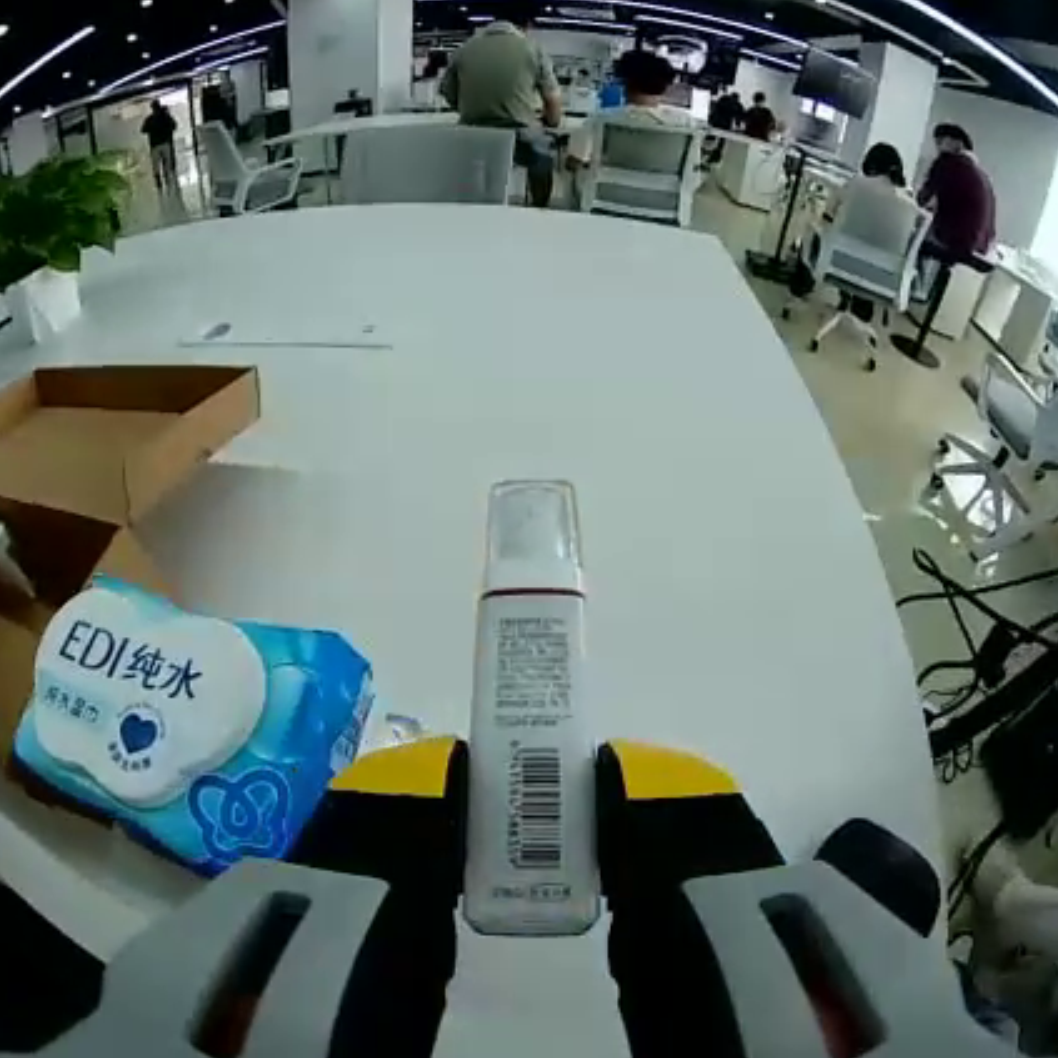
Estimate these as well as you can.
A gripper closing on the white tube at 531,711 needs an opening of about 23 mm.
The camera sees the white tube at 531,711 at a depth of 103 mm.
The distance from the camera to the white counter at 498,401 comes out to 463 mm.
